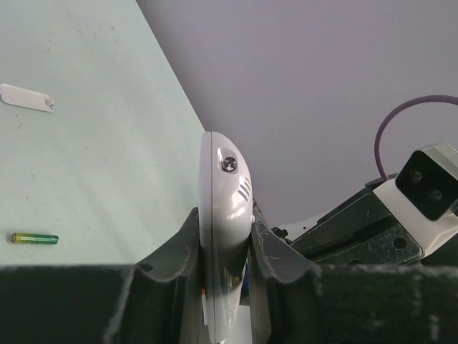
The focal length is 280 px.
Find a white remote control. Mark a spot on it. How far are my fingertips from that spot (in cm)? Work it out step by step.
Where the fingertips would meet: pixel (227, 207), depth ≈ 14.9 cm
White remote control: pixel (225, 186), depth ≈ 10.0 cm
Ahead = object depth - fingertip depth = 10.0 - 14.9 = -4.9 cm
Right of the fingertips ≈ 0.0 cm
Down from the fingertips ≈ -1.3 cm
Total distance = √(ahead² + right² + down²) = √((-4.9)² + 0.0² + (-1.3)²) = 5.1 cm
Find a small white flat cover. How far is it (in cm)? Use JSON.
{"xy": [28, 98], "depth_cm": 36.4}
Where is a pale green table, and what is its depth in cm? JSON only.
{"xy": [86, 165], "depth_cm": 40.3}
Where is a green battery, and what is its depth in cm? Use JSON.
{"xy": [34, 239], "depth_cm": 29.9}
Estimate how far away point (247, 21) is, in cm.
74.0
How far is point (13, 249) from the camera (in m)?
0.282
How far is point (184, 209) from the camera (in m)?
0.570
